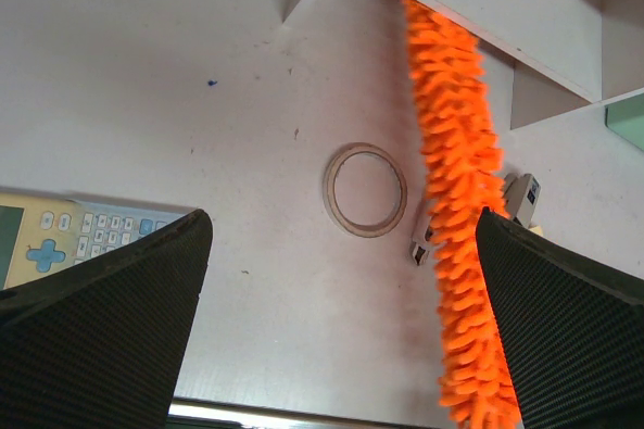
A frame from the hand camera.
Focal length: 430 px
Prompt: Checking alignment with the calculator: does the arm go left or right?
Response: left

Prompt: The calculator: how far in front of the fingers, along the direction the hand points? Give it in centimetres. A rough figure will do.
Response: about 7 centimeters

